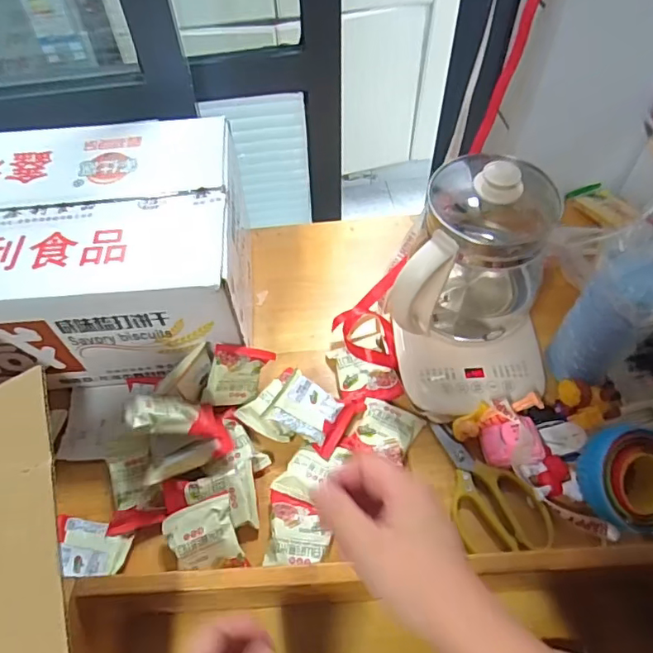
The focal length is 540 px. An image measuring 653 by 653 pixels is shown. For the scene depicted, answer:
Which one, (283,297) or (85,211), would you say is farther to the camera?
(283,297)

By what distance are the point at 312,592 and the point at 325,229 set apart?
0.484m

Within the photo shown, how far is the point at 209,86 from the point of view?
2.248 ft

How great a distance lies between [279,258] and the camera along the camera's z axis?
2.481 ft

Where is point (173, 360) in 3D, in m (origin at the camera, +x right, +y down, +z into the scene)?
(-0.174, 0.039, 0.609)

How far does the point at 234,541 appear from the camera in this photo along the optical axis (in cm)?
52.2

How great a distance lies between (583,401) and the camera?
57.2 cm

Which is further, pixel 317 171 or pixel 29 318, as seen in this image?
pixel 317 171

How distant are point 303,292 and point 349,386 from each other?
0.565 feet

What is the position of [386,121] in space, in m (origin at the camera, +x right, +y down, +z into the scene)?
(0.187, -0.642, 1.675)

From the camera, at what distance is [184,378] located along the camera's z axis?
0.573 meters

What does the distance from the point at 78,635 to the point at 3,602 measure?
4.05 inches

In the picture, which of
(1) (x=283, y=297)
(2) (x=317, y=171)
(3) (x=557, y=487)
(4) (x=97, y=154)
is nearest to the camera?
(3) (x=557, y=487)

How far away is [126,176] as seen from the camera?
59.0 cm

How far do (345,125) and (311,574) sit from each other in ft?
5.047

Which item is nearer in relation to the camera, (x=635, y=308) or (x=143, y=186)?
(x=635, y=308)

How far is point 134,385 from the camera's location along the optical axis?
62.8cm

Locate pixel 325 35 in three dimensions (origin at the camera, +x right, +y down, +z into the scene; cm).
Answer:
(-0.2, -35.7, 65.7)

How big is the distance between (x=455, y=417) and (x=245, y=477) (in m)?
0.237

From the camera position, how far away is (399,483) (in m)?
0.311

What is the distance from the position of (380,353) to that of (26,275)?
0.382 m

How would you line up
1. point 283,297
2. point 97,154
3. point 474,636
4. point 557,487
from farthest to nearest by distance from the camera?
point 283,297
point 97,154
point 557,487
point 474,636

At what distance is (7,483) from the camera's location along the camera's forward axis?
35.5 centimetres
